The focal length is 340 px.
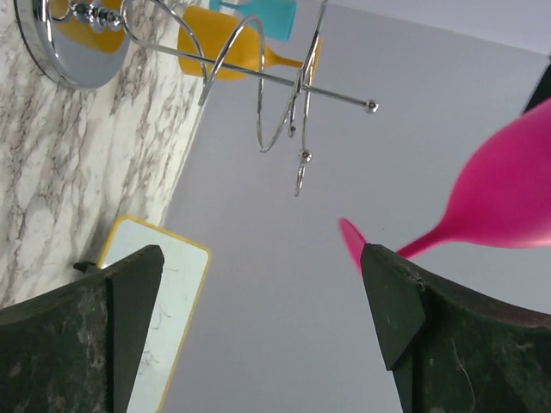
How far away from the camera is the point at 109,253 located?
466mm

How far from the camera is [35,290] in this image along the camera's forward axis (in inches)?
15.05

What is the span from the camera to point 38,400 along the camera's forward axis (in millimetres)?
71

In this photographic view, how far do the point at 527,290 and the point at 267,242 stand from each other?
0.60 meters

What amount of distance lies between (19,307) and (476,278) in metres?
0.87

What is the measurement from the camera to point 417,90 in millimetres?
871

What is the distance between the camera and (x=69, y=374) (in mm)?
80

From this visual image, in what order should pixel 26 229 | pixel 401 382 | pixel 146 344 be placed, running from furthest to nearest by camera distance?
pixel 146 344 > pixel 26 229 > pixel 401 382

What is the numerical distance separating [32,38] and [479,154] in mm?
354

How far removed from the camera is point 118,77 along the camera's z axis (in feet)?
1.41

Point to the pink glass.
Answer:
(508, 198)

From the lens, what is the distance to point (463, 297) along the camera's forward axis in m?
0.09

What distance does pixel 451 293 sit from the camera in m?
0.09

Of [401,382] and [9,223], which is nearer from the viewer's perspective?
[401,382]

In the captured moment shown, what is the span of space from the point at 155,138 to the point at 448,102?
72.6cm

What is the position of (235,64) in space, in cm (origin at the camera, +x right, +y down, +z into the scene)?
(-5.1, -17.5, 41.0)

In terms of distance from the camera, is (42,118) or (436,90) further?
(436,90)

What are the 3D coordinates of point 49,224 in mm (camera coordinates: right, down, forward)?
(-256, 19, 377)
